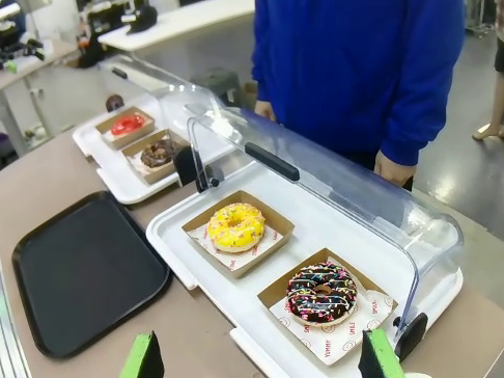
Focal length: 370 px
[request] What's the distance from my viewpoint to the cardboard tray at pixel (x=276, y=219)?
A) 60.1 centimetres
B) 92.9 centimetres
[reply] A)
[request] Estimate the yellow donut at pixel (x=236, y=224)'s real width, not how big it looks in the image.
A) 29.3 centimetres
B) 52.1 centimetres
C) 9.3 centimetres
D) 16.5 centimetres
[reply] C)
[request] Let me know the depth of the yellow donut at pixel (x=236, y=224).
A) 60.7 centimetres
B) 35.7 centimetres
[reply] A)
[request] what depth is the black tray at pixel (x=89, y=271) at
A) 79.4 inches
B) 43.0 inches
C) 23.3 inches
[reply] C)
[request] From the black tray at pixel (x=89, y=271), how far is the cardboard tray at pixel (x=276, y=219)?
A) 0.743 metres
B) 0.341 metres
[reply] B)
